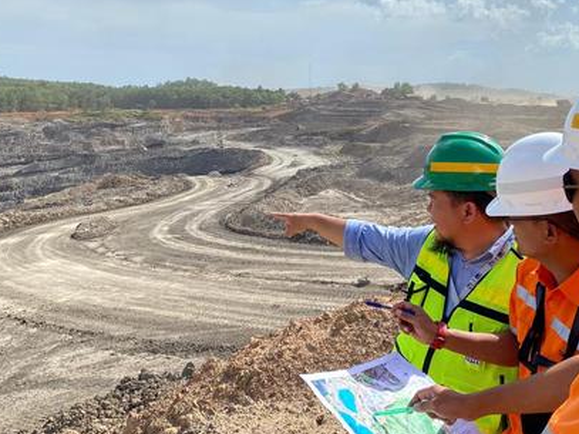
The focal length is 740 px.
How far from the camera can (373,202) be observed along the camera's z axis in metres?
21.9

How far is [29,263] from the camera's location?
1601 cm

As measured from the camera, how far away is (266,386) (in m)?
5.68

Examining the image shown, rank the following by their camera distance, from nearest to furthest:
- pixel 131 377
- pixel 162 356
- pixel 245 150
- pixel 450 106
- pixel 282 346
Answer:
pixel 282 346 < pixel 131 377 < pixel 162 356 < pixel 245 150 < pixel 450 106

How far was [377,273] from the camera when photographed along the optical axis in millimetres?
14127

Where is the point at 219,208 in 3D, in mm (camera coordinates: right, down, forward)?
(-2074, -254, 21967)

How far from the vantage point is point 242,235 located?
18.1m

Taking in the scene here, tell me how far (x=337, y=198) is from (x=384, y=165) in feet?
13.3

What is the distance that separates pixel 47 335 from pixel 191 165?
21.0 metres

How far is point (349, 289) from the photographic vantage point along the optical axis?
520 inches

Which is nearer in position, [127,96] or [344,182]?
[344,182]

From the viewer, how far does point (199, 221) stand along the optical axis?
20.2 metres

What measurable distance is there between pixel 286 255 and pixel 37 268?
5.31 metres

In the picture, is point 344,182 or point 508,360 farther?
point 344,182

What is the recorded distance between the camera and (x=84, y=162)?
3396 cm

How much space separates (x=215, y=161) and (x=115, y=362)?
22162 millimetres

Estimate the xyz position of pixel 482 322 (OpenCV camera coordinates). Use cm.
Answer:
(66, 36, 254)

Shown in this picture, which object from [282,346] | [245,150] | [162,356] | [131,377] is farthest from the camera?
[245,150]

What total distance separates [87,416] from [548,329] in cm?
633

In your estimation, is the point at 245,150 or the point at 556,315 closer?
the point at 556,315

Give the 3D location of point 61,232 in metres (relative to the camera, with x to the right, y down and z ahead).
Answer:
(-5.88, 0.40, 19.03)

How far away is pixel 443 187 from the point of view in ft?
8.84

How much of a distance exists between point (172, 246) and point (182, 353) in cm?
703
